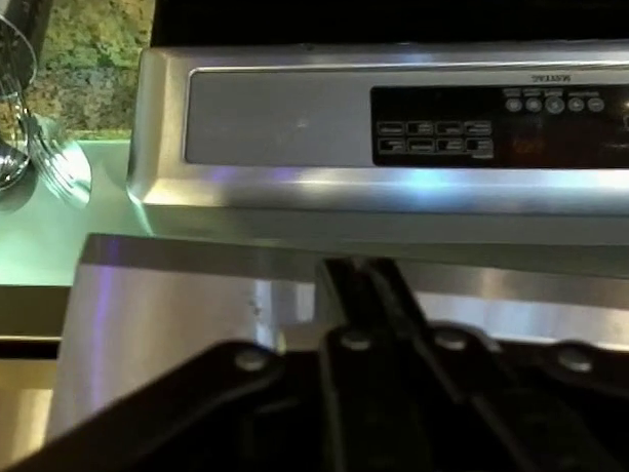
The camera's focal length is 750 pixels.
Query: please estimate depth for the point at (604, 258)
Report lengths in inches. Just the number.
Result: 29.1
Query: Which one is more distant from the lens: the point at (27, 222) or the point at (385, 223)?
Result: point at (27, 222)
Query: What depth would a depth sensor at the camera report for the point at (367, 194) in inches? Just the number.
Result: 26.1
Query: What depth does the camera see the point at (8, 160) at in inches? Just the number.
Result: 26.9
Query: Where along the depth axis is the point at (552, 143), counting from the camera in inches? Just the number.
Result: 26.9
